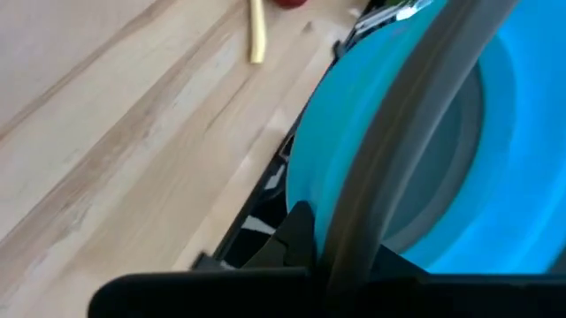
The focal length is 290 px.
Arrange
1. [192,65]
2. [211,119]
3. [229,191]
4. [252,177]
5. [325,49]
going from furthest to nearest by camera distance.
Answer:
[325,49], [252,177], [229,191], [211,119], [192,65]

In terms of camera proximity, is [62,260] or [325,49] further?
[325,49]

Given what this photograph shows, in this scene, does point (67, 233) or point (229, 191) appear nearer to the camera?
point (67, 233)

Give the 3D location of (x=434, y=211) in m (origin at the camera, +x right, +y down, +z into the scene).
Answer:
(0.088, 0.029, 0.167)

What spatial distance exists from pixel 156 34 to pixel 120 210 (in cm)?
15.7

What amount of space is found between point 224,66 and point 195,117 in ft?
0.22

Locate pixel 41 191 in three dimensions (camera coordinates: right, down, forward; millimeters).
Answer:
(-173, 21, 201)

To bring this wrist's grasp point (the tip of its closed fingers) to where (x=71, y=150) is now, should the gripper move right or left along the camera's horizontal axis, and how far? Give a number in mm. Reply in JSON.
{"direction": "left", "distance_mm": 170}

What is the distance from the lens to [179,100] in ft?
0.91

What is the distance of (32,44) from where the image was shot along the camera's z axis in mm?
185

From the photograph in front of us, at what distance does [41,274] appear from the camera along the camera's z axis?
0.21 meters

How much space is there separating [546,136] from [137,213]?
0.30 m

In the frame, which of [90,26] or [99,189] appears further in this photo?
[99,189]

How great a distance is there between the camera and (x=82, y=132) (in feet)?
0.71

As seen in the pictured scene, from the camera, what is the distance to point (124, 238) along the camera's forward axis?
10.04 inches

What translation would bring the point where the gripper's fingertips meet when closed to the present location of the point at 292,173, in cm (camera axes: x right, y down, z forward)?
(-0.7, -1.4, 0.8)

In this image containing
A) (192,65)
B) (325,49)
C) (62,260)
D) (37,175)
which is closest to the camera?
(37,175)

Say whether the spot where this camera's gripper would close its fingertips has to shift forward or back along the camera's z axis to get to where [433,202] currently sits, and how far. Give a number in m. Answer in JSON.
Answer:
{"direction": "forward", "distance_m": 0.057}

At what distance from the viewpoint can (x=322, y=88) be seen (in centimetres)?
12.6

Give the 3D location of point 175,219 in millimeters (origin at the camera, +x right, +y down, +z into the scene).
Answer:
(-113, 60, 295)

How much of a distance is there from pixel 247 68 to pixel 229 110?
58 millimetres

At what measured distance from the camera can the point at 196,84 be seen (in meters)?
0.29

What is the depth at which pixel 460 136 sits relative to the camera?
0.16m

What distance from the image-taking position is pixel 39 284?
0.21 m

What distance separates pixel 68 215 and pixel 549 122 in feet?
1.04

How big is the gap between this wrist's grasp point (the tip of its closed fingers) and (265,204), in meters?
0.30

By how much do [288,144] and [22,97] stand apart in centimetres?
29.4
